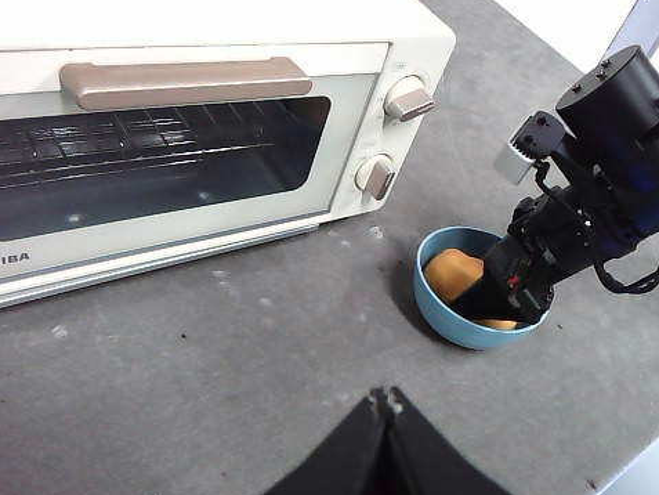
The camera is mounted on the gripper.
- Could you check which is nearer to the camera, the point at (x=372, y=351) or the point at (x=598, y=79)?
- the point at (x=598, y=79)
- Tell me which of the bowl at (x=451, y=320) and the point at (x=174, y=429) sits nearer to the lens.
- the point at (x=174, y=429)
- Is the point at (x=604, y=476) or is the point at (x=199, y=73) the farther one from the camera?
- the point at (x=604, y=476)
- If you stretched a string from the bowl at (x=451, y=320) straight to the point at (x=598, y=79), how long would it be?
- ~20.6 centimetres
